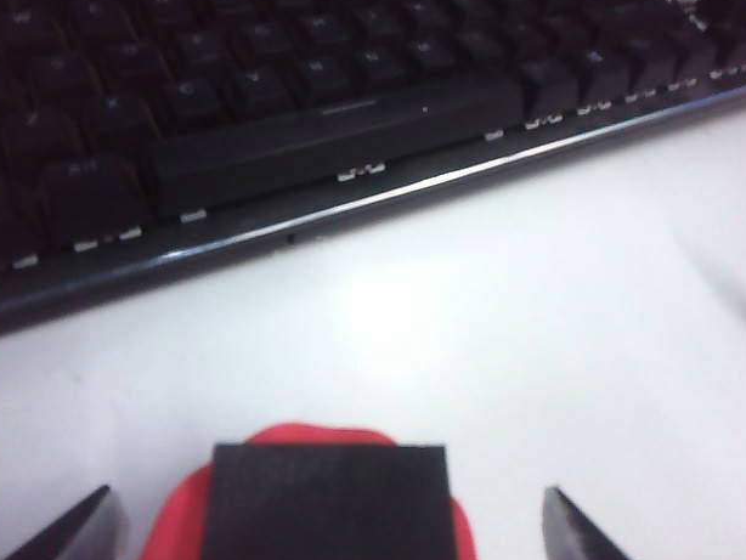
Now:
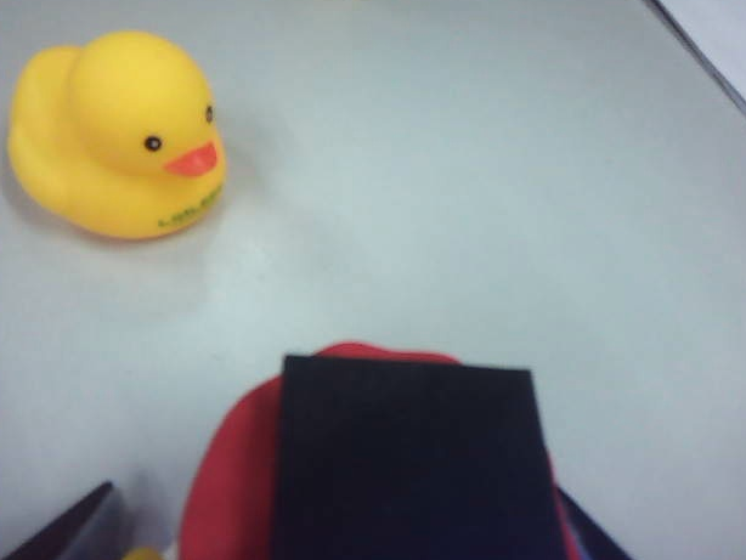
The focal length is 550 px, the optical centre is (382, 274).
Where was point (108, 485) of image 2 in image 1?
on the gripper
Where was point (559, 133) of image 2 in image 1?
out of view
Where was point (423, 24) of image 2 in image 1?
out of view
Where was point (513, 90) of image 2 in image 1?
out of view
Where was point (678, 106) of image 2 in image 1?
out of view
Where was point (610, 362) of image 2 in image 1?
out of view
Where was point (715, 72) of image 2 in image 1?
out of view
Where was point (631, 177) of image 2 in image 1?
out of view
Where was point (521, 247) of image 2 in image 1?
out of view
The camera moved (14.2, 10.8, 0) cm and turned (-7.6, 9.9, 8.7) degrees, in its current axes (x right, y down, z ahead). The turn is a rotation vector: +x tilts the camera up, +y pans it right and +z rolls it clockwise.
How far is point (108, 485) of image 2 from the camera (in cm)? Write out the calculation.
In image 1: it moves with the camera, so can't triangulate
Depth by eye ≈ 9.4 cm
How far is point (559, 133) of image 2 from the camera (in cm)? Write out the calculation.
In image 1: out of view, so can't triangulate
Depth by eye ≈ 17.9 cm
